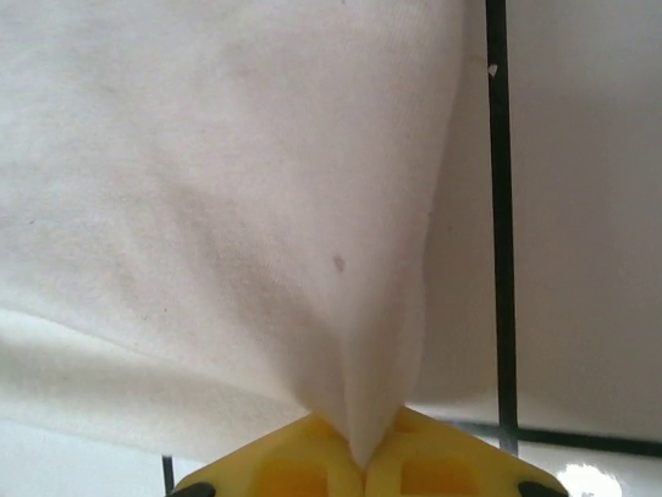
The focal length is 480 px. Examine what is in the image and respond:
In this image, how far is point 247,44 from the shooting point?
0.118 metres

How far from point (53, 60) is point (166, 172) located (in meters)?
0.053

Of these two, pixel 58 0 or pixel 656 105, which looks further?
pixel 58 0

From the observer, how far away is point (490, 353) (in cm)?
10.4

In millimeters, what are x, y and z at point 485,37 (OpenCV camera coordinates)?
(32, -43, 98)

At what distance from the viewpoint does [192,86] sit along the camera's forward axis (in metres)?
0.126

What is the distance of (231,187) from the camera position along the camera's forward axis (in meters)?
0.124

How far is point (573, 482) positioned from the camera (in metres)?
0.099

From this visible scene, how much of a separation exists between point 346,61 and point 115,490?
15.0 centimetres

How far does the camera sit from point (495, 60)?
0.098 metres

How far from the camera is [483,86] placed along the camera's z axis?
0.099 m

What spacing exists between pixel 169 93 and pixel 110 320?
2.60 inches

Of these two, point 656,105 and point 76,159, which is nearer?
point 656,105

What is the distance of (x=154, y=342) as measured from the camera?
0.134 meters

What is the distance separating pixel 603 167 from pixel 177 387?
11.9 centimetres

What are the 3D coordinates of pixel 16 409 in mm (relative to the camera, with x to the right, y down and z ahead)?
(-105, 54, 165)

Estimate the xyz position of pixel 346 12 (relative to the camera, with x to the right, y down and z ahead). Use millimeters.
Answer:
(3, -52, 106)

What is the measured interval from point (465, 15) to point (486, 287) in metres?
0.057

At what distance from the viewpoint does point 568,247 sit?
0.312 feet

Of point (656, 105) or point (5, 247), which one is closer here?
point (656, 105)

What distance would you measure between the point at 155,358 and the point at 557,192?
11.2cm

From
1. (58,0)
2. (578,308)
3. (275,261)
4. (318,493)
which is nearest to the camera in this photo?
(318,493)

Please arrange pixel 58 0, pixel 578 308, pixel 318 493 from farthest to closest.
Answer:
pixel 58 0 → pixel 578 308 → pixel 318 493
